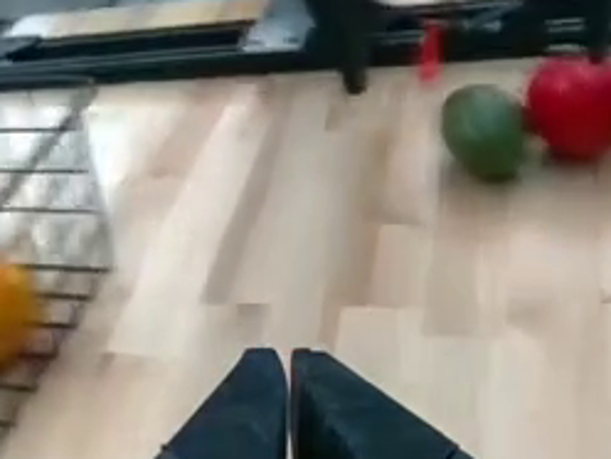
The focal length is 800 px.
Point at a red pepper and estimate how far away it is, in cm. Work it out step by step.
Location: (582, 99)
Opposite edges: (581, 57), (581, 161)
Size in pixels = 161 - 57 = 104 px
Physical size ≈ 6.2 cm
Distance = focal length × physical size / size in pixels = 800 × 6.2 / 104 = 47.7 cm
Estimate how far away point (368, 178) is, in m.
0.535
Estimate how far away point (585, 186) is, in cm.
48.1
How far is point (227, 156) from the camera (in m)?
0.596
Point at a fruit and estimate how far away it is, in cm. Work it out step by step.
Location: (484, 119)
Opposite edges: (482, 87), (482, 178)
Size in pixels = 178 - 87 = 91 px
Physical size ≈ 5.7 cm
Distance = focal length × physical size / size in pixels = 800 × 5.7 / 91 = 50.1 cm
